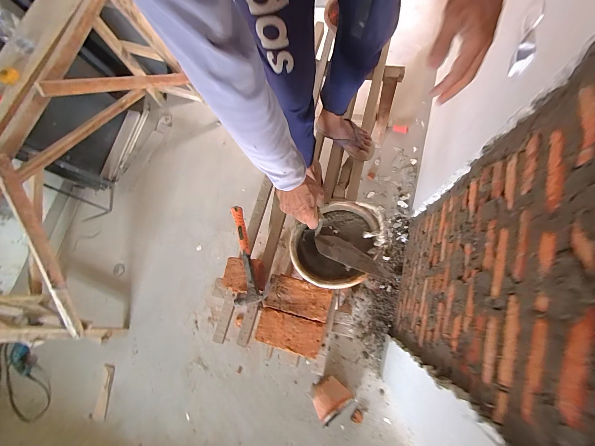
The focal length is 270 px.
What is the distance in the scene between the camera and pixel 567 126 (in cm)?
53.6

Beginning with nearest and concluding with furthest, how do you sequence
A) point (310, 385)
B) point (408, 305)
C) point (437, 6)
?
point (408, 305) < point (310, 385) < point (437, 6)

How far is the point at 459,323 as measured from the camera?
31.70 inches

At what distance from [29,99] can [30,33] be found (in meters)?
0.308

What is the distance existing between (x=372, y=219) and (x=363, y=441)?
4.580ft

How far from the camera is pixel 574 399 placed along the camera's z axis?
0.397 meters

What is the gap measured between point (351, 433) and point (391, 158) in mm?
1636

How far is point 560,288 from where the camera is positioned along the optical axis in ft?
1.533

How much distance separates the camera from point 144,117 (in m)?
2.057

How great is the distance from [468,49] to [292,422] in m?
1.778

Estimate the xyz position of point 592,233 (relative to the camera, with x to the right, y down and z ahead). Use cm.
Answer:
(47.5, 1.8, 43.3)

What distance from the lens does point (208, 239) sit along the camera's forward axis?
5.937 feet

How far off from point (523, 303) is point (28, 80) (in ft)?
5.652

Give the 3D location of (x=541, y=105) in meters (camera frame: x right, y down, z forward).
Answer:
(0.566, -0.274, 0.624)

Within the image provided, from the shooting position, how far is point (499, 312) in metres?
0.606

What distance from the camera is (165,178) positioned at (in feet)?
6.243

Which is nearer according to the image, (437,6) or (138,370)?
(138,370)

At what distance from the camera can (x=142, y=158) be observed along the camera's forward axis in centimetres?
194.7

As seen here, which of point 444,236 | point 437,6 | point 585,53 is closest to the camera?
point 585,53

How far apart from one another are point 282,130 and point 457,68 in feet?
0.850

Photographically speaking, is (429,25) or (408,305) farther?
(429,25)

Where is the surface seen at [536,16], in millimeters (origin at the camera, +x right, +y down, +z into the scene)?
(609, -526, 684)

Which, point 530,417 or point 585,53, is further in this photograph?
point 585,53
